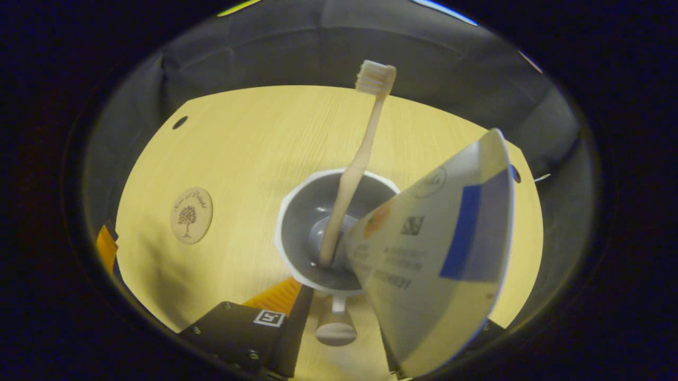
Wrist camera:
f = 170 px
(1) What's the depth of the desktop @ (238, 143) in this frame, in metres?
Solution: 0.231 m
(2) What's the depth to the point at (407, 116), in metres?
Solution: 0.284 m
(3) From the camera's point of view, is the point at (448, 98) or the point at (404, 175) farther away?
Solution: the point at (448, 98)
